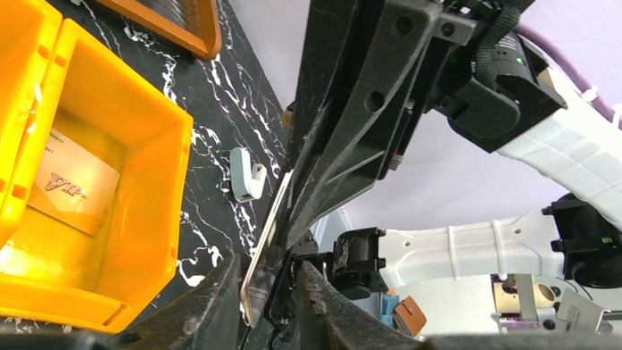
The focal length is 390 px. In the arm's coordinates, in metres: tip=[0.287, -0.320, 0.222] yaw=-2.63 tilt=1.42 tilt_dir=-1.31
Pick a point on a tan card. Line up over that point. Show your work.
Tan card: at (75, 180)
Spot straight below the gripper: (31, 303)
Offset right in the image: about 0.027 m
Offset up in the image: about 0.104 m
Image right, in the arm's axes = (cos(yaw), sin(yaw)) = (cos(-2.63), sin(-2.63)) = (-0.872, -0.490)
Image up, in the arm's axes = (-sin(yaw), cos(yaw)) = (0.490, -0.872)
Move = offset right * image right + offset up * image up = 0.027 * (-0.872, -0.490) + 0.104 * (0.490, -0.872) = (0.027, -0.104) m
Target = tip + move = (0.287, -0.320) + (0.027, -0.104) = (0.314, -0.424) m
Distance to move = sqrt(0.027^2 + (-0.104)^2) = 0.107 m
Lined up to begin with (within 0.02 m)? 0.107 >= 0.02, so no
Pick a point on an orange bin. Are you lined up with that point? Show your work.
Orange bin: at (52, 272)
Spot straight below the gripper: (31, 303)
Offset right in the image: about 0.028 m
Offset up in the image: about 0.030 m
Image right, in the arm's axes = (cos(yaw), sin(yaw)) = (cos(-2.63), sin(-2.63)) = (-0.872, -0.490)
Image up, in the arm's axes = (-sin(yaw), cos(yaw)) = (0.490, -0.872)
Move = offset right * image right + offset up * image up = 0.028 * (-0.872, -0.490) + 0.030 * (0.490, -0.872) = (-0.010, -0.040) m
Target = tip + move = (0.287, -0.320) + (-0.010, -0.040) = (0.277, -0.360) m
Distance to move = sqrt((-0.010)^2 + (-0.040)^2) = 0.041 m
Lined up (within 0.02 m)? 0.041 >= 0.02, so no
